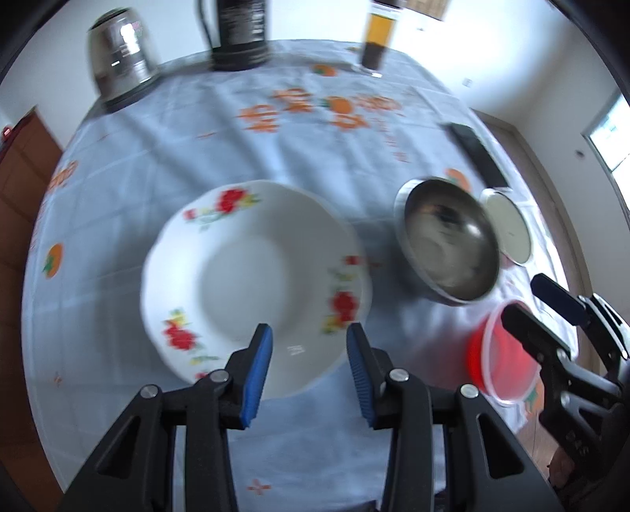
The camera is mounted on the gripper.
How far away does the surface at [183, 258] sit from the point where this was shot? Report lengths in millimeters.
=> 191 mm
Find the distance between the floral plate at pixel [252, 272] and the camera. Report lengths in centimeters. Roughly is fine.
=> 21 cm
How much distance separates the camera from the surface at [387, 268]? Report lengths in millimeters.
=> 233 mm
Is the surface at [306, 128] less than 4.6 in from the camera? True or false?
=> false
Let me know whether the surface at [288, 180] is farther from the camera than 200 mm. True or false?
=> true
